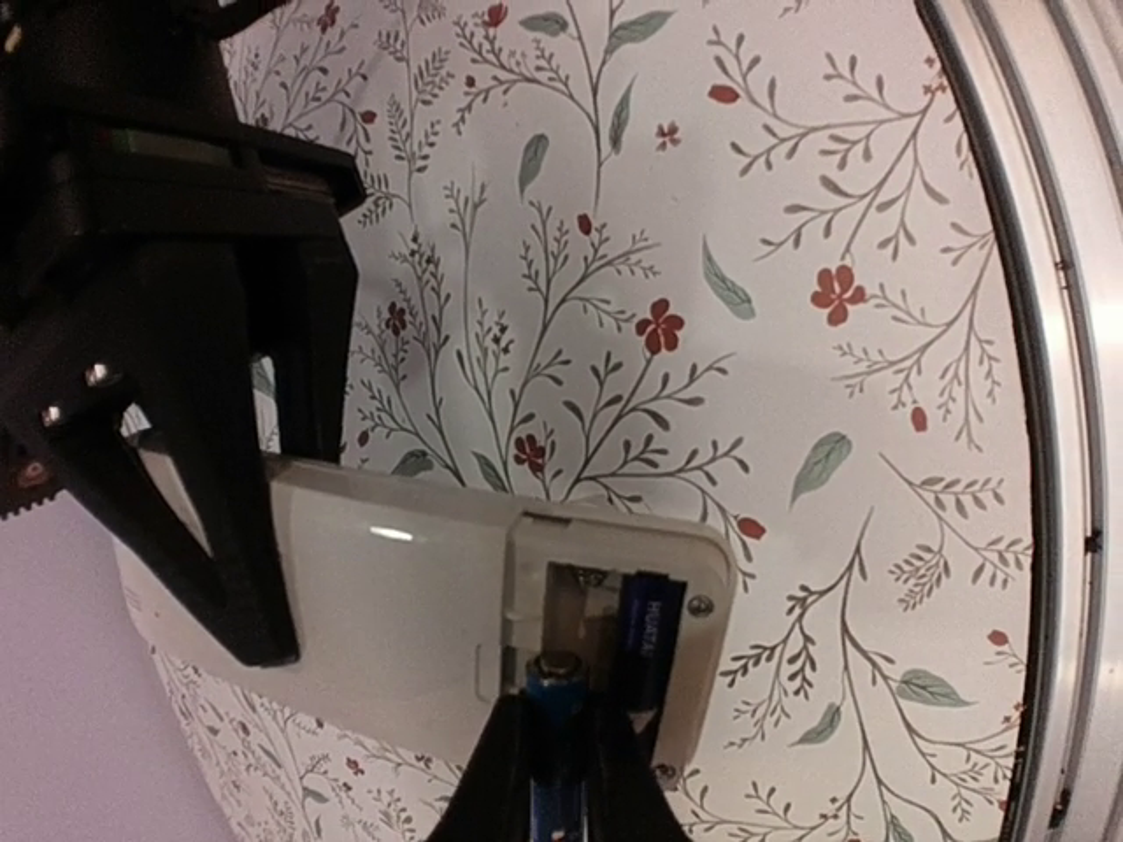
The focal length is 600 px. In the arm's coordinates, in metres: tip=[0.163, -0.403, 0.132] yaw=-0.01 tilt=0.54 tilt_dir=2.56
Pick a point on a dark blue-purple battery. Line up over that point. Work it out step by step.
Dark blue-purple battery: pixel (555, 674)
Going straight down, the gripper lands at: (558, 721)
Offset right in the image: about 0.002 m
Offset up in the image: about 0.013 m
Image right, in the arm's axes = (cos(yaw), sin(yaw)) = (cos(-0.01), sin(-0.01)) = (1.000, -0.010)
Image up, in the arm's axes = (-sin(yaw), cos(yaw)) = (0.010, 1.000)
Move = offset right * image right + offset up * image up = 0.002 * (1.000, -0.010) + 0.013 * (0.010, 1.000) = (0.002, 0.013) m
Goal = tip + move = (0.163, -0.403) + (0.002, 0.013) = (0.165, -0.390) m
Distance to move = sqrt(0.002^2 + 0.013^2) = 0.013 m
Lined up before moving (within 0.02 m)? 0.013 < 0.02, so yes
